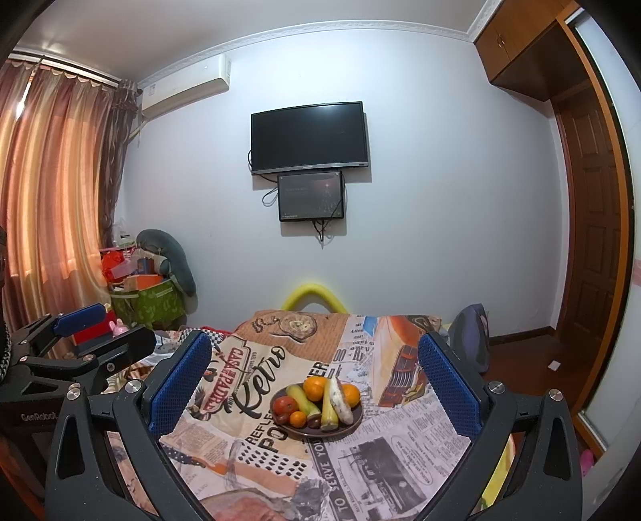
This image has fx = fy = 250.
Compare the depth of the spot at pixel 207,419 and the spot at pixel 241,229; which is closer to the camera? the spot at pixel 207,419
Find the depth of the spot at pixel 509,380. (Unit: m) 1.07 m
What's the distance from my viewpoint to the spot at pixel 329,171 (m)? 1.39 m
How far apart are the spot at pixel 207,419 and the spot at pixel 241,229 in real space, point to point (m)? 1.35 m
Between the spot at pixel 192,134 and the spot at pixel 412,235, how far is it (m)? 1.74 m
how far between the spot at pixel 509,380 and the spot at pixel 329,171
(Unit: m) 1.75 m
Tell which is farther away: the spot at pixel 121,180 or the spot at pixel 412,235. the spot at pixel 121,180
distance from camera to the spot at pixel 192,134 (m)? 1.54 m
